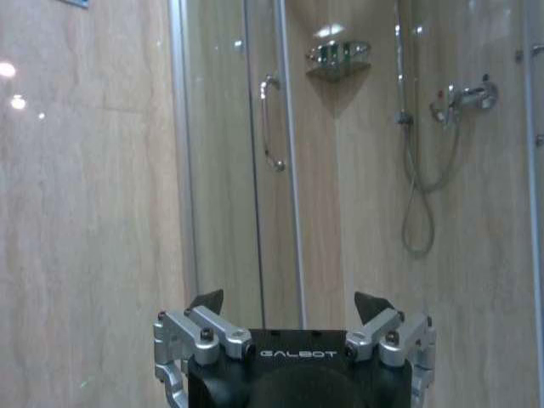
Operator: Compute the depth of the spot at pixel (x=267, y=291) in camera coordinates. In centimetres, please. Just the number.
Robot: 64
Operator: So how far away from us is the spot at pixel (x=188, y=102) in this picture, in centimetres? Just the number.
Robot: 91
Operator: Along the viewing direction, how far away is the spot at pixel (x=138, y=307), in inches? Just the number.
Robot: 32
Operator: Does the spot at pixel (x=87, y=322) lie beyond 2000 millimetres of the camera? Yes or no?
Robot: no
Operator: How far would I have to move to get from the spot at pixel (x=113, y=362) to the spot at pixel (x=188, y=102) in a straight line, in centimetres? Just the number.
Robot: 63
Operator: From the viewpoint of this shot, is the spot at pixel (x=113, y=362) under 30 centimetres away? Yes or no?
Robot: no
